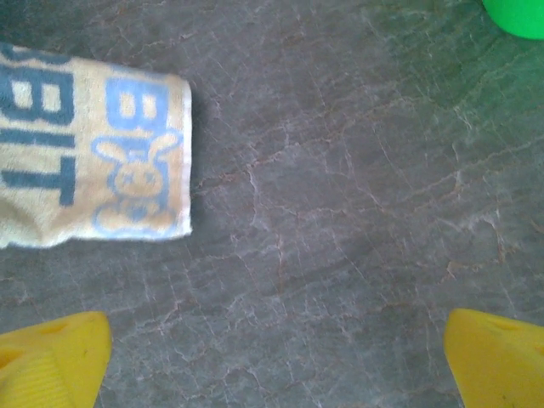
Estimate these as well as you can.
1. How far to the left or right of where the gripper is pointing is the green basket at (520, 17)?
right: 14.3 centimeters
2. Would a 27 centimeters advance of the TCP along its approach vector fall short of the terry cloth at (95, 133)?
no
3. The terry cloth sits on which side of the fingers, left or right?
left
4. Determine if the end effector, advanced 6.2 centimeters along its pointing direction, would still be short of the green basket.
yes
